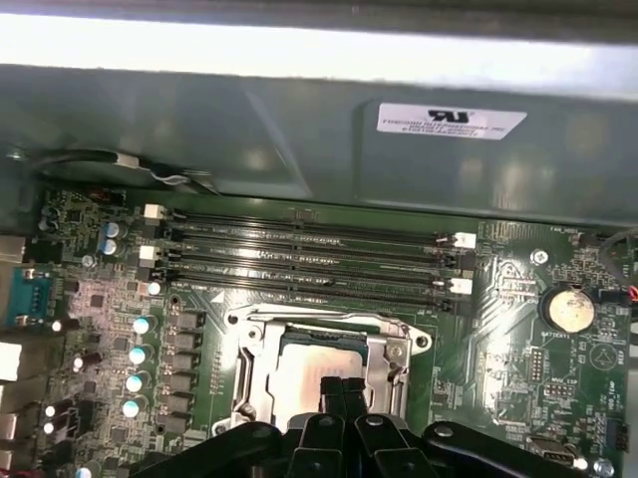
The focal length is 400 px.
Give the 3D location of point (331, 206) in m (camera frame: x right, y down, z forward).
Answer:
(0.007, -0.019, 0.200)

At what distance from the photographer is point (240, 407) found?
0.193 m

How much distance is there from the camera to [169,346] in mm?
202

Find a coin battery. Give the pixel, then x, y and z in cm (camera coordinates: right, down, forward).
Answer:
[568,310], at (11.7, 3.1, 18.1)

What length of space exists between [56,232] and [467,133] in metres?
0.214

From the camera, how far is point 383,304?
194 mm

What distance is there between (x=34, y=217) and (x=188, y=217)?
8.2cm

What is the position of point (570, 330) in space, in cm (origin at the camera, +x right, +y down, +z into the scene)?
(11.7, 4.0, 18.1)

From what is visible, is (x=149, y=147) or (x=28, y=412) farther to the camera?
(x=28, y=412)

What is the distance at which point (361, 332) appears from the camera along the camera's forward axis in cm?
19.1

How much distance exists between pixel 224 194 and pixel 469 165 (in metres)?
0.129

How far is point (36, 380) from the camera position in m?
0.199

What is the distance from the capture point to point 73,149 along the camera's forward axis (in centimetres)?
15.2

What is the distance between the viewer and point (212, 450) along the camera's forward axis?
9.8 cm

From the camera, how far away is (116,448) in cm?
20.1

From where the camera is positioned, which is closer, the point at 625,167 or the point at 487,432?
the point at 625,167

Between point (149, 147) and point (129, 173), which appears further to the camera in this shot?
point (129, 173)

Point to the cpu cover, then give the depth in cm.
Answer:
(251, 371), 19.4 cm
